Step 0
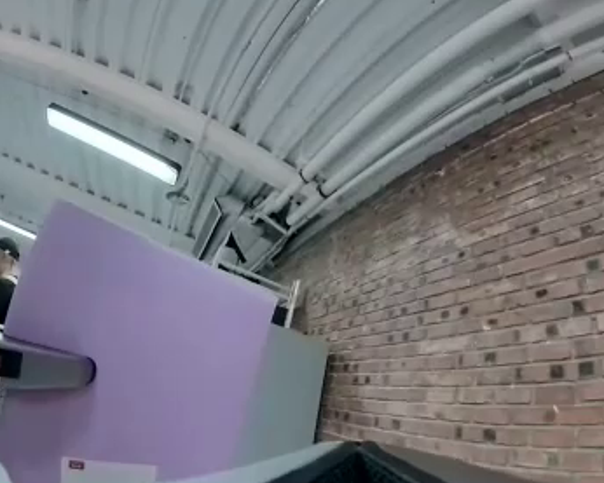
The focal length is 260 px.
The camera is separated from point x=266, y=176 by 2.1 m.
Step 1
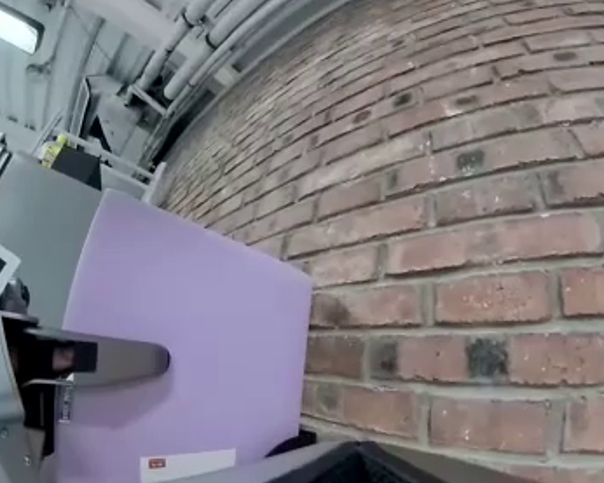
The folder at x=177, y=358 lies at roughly 0.2 m from the camera.
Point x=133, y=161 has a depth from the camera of 2.2 m.
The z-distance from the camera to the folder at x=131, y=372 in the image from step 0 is 0.2 m.
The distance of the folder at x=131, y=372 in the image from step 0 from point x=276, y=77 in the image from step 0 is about 1.9 m.
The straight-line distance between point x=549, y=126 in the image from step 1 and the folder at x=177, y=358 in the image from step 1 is 0.5 m.
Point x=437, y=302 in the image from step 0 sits 0.9 m from the camera.
